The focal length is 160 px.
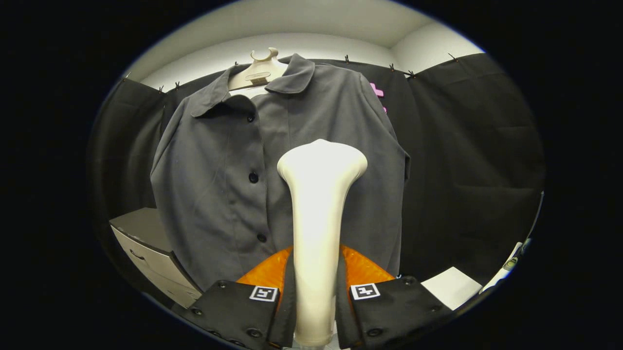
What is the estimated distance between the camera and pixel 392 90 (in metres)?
0.834

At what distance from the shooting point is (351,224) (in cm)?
21.6

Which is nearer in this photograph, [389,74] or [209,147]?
[209,147]

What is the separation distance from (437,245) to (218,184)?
4.121 ft

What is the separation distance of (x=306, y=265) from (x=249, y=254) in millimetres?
156

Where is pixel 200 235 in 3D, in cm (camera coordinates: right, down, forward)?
(-19.3, 10.4, 20.2)

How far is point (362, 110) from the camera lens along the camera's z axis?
0.219 metres

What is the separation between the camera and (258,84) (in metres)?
0.232

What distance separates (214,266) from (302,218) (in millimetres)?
231

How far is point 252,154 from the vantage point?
0.667ft

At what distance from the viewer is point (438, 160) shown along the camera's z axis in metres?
0.752

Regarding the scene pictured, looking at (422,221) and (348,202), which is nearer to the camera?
(348,202)

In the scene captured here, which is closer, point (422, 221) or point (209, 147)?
point (209, 147)

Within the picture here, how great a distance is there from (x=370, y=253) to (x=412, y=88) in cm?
124.7

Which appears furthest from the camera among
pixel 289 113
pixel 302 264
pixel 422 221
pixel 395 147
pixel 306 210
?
pixel 422 221

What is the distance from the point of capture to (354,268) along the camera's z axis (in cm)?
9.4

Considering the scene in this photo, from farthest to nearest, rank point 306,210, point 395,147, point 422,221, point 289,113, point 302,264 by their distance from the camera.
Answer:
point 422,221 > point 289,113 > point 395,147 > point 306,210 > point 302,264

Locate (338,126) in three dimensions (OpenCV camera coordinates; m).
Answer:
(0.034, -0.096, 0.226)

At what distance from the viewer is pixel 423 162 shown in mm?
822

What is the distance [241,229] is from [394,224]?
22.1 centimetres

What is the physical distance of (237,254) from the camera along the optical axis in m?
0.206

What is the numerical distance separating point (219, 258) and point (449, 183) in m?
1.101

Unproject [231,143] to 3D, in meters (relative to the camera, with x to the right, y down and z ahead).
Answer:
(-0.125, -0.064, 0.207)
